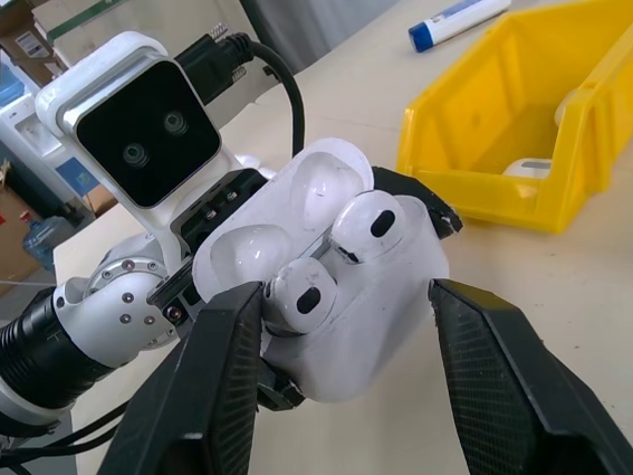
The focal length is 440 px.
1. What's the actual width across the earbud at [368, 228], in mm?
approx. 19 mm
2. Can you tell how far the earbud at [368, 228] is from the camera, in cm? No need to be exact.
approx. 11 cm
